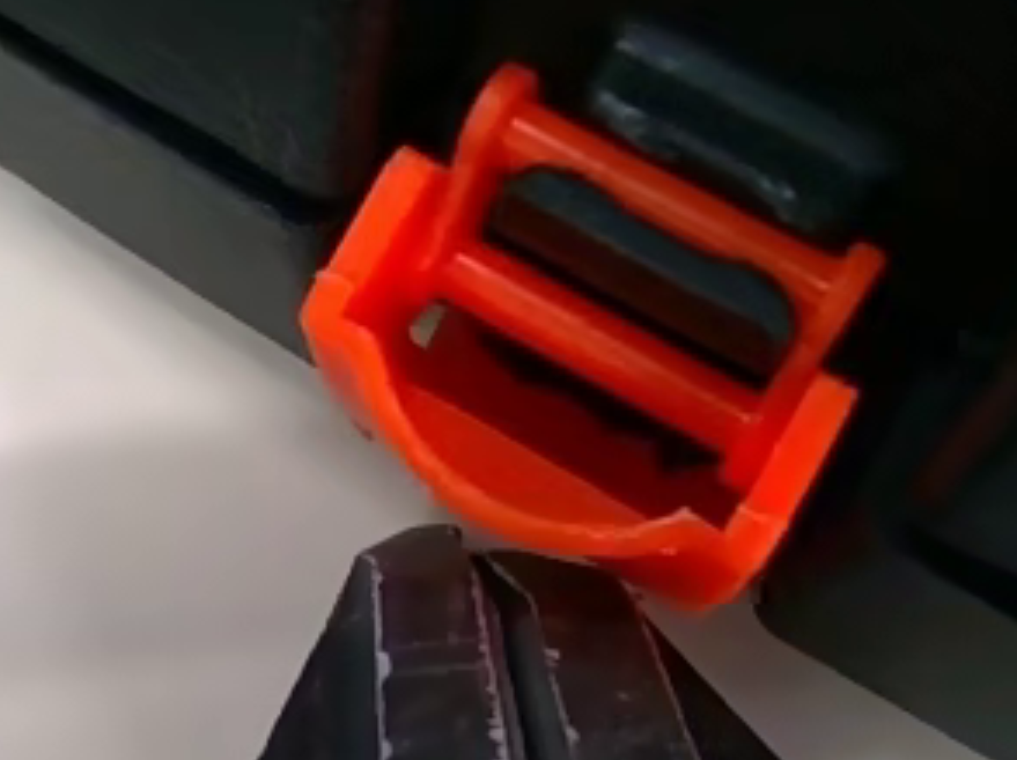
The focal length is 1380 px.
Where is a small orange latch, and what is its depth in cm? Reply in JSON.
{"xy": [609, 352], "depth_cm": 7.4}
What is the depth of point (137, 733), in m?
0.104
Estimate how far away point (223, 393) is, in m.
0.116
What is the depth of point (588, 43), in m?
0.073
